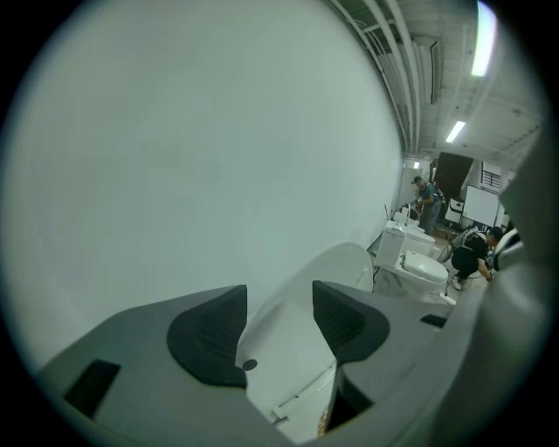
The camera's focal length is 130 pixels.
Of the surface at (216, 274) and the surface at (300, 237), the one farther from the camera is the surface at (300, 237).
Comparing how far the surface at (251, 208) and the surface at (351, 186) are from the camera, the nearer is the surface at (251, 208).
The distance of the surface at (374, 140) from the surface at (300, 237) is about 43.5 inches.
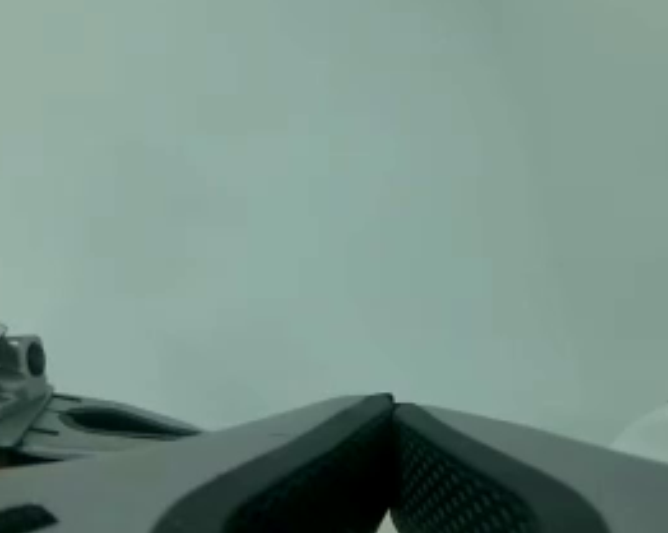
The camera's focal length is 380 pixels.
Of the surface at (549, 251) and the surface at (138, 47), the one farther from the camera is the surface at (549, 251).
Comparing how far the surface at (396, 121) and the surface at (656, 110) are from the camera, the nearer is the surface at (656, 110).
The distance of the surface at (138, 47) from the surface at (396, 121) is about 22.9 inches.
